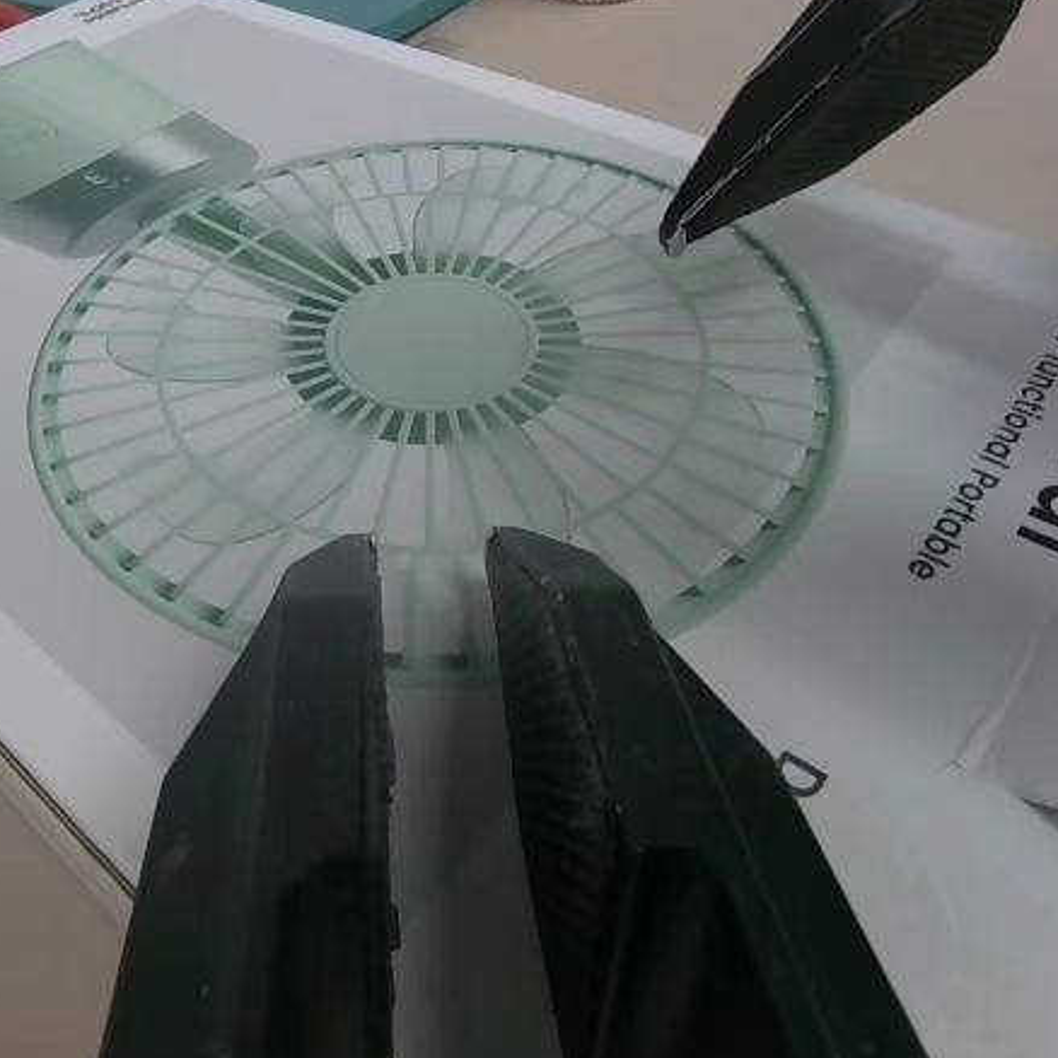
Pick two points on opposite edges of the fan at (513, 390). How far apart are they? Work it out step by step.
Physical size ≈ 10.4 cm
Opposite edges: (44, 485), (821, 328)
Size in the image = sqrt((821 - 44)^2 + (485 - 328)^2) = 793 px
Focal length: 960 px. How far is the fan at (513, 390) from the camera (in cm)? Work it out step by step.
Depth = focal length * physical size / size in the image = 960 * 10.4 / 793 = 12.6 cm
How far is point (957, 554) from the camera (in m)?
0.10
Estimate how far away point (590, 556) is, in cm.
9.5
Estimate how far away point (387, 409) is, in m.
0.12
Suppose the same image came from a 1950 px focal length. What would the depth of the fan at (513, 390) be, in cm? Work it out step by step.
Depth = focal length * physical size / size in the image = 1950 * 10.4 / 793 = 25.6 cm
